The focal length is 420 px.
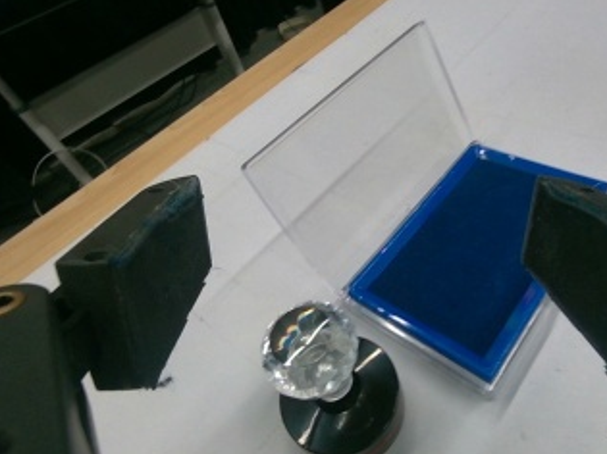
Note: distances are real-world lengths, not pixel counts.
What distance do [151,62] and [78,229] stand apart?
1.438 metres

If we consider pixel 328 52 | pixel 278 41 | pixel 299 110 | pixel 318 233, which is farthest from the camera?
pixel 278 41

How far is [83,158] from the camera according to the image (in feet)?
5.729

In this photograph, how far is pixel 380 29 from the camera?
43.9 centimetres

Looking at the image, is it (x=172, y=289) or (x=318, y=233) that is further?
(x=318, y=233)

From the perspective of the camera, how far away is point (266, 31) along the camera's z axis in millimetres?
2205

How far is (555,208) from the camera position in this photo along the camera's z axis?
0.087 meters

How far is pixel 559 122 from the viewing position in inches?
10.80

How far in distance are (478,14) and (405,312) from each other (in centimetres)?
35.3

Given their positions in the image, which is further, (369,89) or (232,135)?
(232,135)

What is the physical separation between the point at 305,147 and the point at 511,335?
0.128 m

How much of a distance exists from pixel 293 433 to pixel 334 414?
0.019m

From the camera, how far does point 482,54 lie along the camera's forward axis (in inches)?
14.02

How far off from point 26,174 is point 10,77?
1.024 feet

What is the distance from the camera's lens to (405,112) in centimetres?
23.5

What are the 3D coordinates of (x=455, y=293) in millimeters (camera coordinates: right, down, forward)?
(75, 33, 199)

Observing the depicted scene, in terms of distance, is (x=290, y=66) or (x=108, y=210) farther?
(x=290, y=66)

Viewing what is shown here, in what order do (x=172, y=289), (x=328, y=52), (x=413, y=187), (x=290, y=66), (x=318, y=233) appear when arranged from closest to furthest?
(x=172, y=289) → (x=318, y=233) → (x=413, y=187) → (x=328, y=52) → (x=290, y=66)

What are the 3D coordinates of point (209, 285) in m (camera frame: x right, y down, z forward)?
(-0.059, 0.037, 0.270)

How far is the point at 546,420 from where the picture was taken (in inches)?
6.46

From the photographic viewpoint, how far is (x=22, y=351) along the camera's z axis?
0.190 ft

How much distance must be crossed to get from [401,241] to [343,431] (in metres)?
0.104

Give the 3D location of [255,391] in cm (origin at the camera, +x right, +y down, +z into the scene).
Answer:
(-2.4, 8.3, 21.3)
